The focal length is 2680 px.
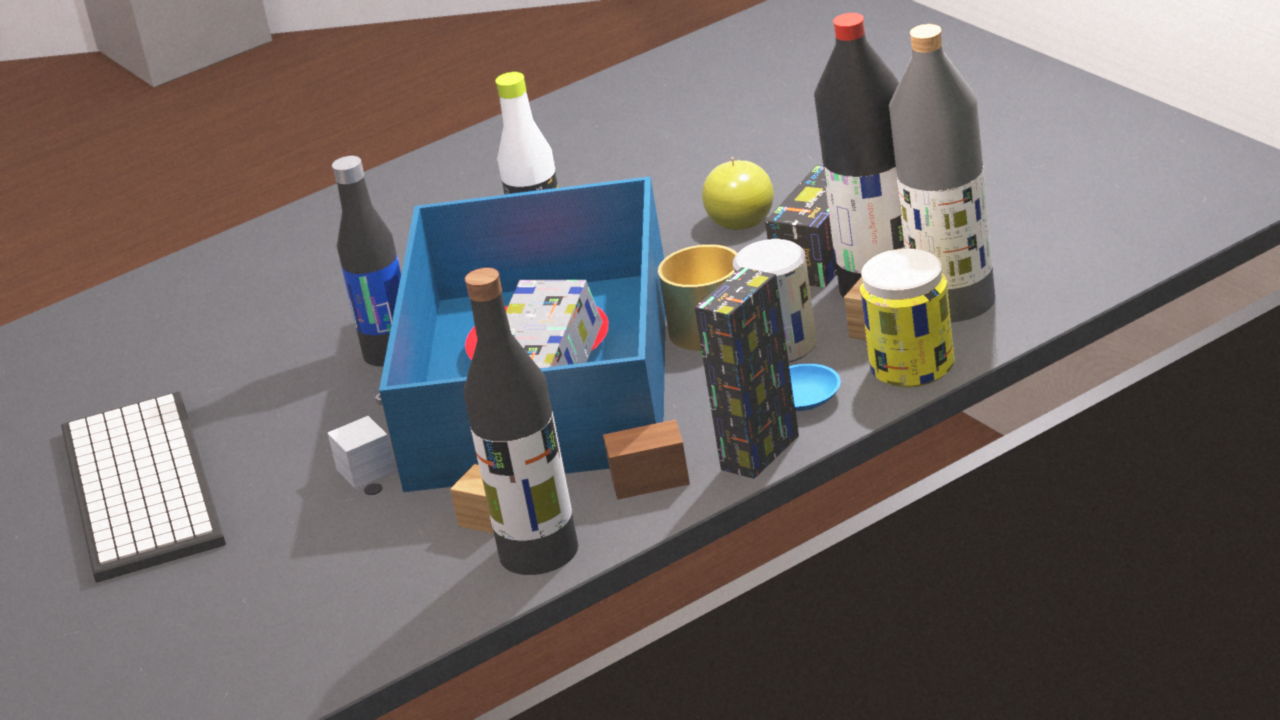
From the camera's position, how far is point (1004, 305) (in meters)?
2.791

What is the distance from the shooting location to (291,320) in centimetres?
299.3

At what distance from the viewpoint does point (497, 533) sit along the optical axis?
2.499 m

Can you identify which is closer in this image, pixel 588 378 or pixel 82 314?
pixel 588 378

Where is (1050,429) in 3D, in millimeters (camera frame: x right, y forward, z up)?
(362, 2369, -61)

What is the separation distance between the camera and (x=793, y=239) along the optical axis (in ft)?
9.392

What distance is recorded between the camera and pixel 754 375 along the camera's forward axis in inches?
100.26

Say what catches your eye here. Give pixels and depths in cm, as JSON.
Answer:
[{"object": "bottle", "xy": [366, 261], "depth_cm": 280.8}, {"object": "keyboard", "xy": [140, 487], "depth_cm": 271.3}]

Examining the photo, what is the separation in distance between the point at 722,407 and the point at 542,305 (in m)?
0.280

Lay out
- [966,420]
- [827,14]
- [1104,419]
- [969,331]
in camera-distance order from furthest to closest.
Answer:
1. [966,420]
2. [827,14]
3. [969,331]
4. [1104,419]

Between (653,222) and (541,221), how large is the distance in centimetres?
13.5

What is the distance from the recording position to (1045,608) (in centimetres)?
245.4

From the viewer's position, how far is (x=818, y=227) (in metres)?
2.840

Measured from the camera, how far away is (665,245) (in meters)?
3.011

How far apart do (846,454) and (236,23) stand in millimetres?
2890

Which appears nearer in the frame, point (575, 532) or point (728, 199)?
point (575, 532)

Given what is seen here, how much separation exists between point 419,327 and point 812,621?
0.707 metres

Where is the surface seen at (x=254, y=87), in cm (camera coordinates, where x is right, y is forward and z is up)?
(-73.4, 511.0, 51.9)
